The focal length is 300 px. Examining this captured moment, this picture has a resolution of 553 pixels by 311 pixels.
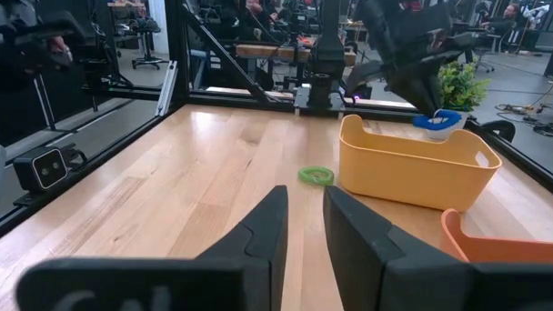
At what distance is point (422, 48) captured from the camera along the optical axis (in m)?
0.389

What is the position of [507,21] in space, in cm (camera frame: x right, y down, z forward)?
(304.4, -177.1, 388.6)

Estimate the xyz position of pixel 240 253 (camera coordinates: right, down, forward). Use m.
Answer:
(-0.007, 0.020, 0.060)

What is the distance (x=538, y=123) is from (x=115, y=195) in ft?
13.326

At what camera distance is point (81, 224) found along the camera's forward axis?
35.0 centimetres

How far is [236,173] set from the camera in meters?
0.477

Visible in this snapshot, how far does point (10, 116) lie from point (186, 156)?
10.268 ft

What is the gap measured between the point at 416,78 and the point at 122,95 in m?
0.764

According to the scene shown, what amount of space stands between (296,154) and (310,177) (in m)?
0.096

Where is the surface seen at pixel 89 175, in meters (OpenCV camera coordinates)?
(-0.287, 0.031, 0.446)

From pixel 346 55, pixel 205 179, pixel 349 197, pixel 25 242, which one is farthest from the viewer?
pixel 346 55

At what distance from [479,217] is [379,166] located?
0.168 metres

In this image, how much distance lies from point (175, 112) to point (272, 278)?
730mm

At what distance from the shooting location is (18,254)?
0.305 meters

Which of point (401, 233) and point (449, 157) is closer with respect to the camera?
point (401, 233)

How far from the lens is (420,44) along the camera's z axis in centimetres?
38.8

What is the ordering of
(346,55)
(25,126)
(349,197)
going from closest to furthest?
(349,197)
(346,55)
(25,126)

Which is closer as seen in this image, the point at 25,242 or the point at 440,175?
the point at 25,242

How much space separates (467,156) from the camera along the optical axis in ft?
1.515

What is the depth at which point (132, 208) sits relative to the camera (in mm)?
381

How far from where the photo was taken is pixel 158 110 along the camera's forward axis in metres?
0.691

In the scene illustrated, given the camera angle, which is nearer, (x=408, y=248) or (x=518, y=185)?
(x=408, y=248)

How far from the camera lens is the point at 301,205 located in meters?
0.407
